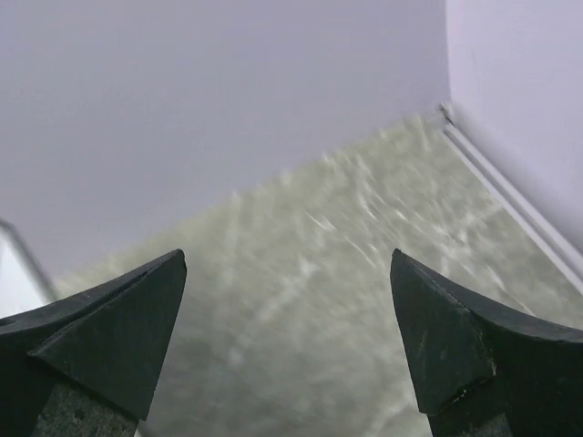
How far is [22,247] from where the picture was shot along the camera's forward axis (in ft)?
1.182

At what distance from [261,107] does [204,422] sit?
0.408m

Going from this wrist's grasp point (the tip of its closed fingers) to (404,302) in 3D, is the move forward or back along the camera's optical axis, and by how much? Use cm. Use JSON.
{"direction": "back", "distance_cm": 2.2}

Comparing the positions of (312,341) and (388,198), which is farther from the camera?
(388,198)

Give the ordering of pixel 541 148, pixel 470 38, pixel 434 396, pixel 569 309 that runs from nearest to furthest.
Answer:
pixel 434 396 < pixel 569 309 < pixel 541 148 < pixel 470 38

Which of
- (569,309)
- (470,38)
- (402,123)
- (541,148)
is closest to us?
(569,309)

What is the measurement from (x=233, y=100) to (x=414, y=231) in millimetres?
302

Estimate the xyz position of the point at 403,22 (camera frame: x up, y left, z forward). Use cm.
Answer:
(26.0, -13.9, 47.4)

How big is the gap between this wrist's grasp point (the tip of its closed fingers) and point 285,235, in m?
0.374

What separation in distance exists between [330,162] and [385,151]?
3.53 inches

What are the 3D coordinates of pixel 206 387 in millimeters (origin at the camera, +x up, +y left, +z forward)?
(-201, 109, 419)

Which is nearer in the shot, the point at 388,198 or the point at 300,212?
the point at 388,198

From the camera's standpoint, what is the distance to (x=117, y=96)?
453 millimetres

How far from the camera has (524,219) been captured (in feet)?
1.360

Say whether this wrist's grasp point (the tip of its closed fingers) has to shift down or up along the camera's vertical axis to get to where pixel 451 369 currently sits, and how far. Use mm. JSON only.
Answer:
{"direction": "down", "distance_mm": 20}

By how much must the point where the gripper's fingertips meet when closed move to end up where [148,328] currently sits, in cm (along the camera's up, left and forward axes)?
(-1.8, 4.4, -3.3)

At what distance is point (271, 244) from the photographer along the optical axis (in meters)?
0.521

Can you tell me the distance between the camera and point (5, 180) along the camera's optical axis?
498 mm

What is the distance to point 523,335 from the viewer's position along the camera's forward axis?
0.065m

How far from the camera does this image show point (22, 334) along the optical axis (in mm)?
67

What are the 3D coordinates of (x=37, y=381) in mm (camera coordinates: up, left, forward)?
(-32, 50, 68)

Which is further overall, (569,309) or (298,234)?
(298,234)

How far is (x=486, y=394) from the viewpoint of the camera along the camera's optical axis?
7.2 cm

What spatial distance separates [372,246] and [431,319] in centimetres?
36.4

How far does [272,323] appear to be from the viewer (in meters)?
0.440

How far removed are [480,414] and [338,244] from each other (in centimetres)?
40.6
